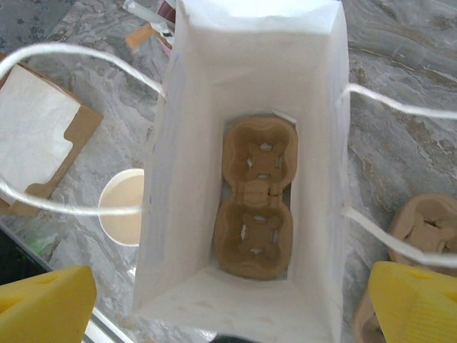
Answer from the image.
Q1. If the picture were rotated 90 degrees clockwise, would the cup near <124, 226> appear below or above the cardboard carrier near <256, 207>?
A1. Above

Q2. Turned upside down, would this picture show the cup near <124, 226> on the gripper's left?
A2. No

